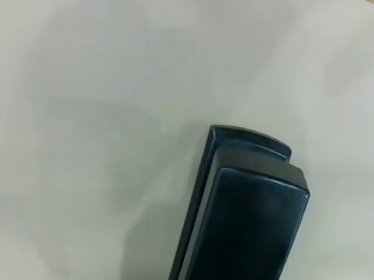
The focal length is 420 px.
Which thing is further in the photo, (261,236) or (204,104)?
(204,104)

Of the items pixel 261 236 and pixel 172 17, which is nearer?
pixel 261 236

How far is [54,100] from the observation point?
16.3 cm

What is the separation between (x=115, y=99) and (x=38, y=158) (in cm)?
4.0

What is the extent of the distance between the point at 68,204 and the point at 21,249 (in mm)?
31

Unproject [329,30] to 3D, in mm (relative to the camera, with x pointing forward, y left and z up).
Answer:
(159, -56, 45)

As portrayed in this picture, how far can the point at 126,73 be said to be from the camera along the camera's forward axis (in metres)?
0.161

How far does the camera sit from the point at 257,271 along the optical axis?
0.116m

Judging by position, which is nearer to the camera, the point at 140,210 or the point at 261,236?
the point at 261,236

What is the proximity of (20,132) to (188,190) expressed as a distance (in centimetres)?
7.3

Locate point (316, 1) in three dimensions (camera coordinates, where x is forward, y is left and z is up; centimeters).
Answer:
(15.8, -5.1, 5.7)

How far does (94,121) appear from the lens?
163 mm

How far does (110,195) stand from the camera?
16.5 cm

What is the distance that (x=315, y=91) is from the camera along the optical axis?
161 millimetres

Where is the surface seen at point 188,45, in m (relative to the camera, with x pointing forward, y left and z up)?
(0.160, -0.001, 0.037)

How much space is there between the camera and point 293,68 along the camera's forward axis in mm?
161

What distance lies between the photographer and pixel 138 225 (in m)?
0.166

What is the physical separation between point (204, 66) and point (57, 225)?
0.087 m

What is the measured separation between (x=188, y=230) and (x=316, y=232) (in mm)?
56

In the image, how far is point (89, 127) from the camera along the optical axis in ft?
0.535
